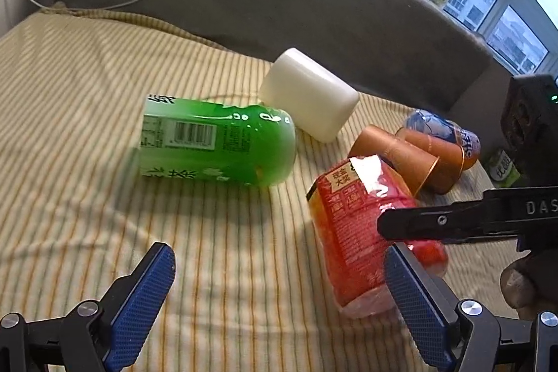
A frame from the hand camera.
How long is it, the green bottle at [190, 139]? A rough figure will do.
11cm
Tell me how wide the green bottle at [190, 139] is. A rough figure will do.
6cm
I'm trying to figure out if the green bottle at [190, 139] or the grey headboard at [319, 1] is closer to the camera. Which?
the green bottle
